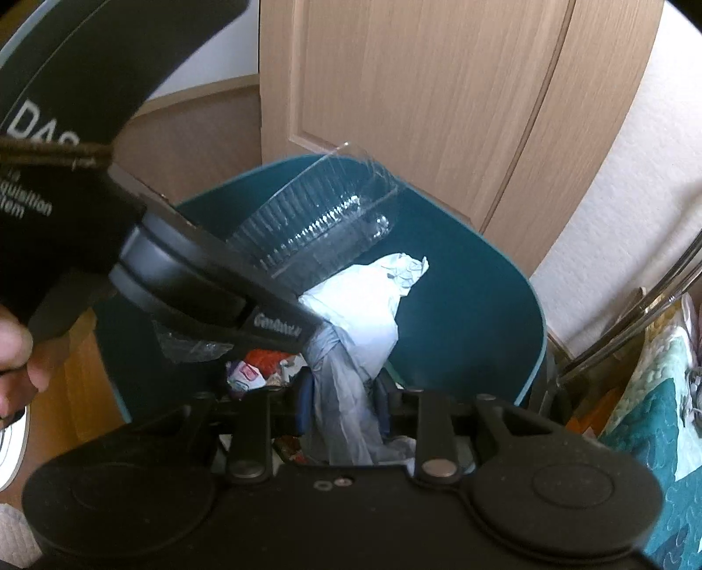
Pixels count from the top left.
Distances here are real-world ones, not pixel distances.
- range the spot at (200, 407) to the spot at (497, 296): 194 mm
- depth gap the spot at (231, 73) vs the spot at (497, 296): 1339 mm
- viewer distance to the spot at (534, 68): 322 mm
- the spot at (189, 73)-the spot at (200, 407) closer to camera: the spot at (200, 407)
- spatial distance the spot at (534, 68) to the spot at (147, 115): 1918 mm
